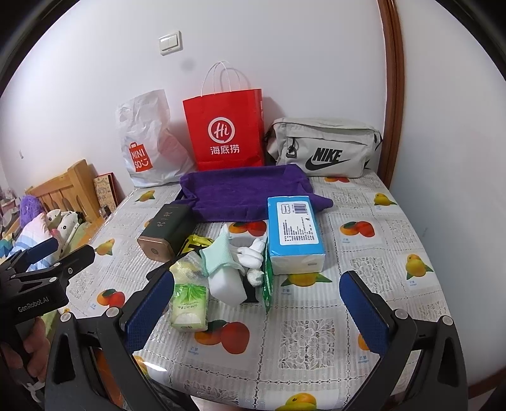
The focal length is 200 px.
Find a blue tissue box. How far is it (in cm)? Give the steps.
Location: (293, 234)
Endpoints: (267, 236), (320, 233)
Apparent size = sqrt((320 - 267)^2 + (236 - 233)^2) = 53 px
Actual size: about 9.0 cm
Depth = focal length * actual size / apparent size = 200 * 9.0 / 53 = 34.0 cm
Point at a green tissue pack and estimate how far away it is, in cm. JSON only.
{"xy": [189, 308], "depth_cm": 25.8}
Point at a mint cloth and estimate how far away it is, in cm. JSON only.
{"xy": [218, 256], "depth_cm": 28.4}
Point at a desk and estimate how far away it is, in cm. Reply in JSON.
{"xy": [316, 341], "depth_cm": 22.4}
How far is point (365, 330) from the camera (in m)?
0.070
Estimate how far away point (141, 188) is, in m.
0.633
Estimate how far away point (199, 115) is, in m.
0.528
